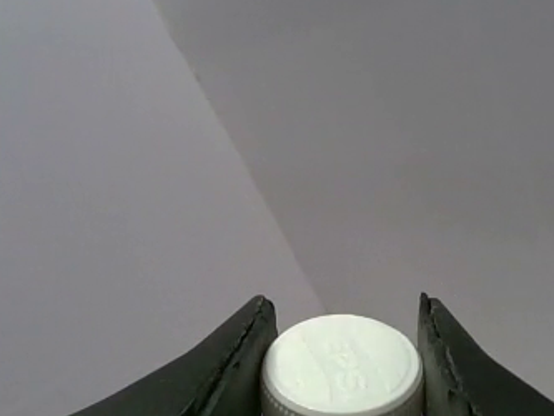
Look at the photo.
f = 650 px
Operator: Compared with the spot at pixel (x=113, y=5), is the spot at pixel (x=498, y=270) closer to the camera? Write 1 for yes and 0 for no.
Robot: 1
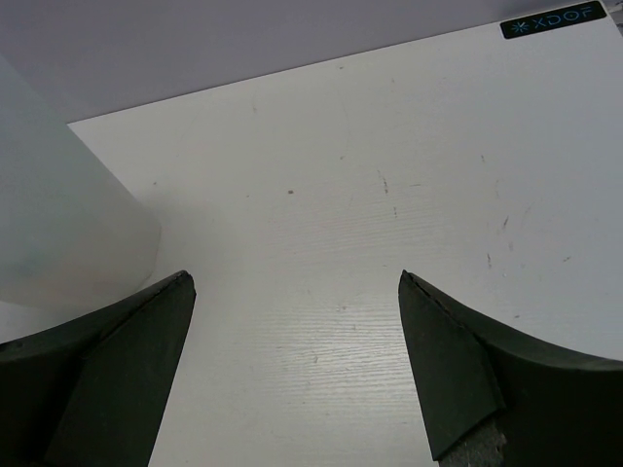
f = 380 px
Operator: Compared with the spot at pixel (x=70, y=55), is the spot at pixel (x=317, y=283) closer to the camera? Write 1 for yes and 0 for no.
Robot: 1
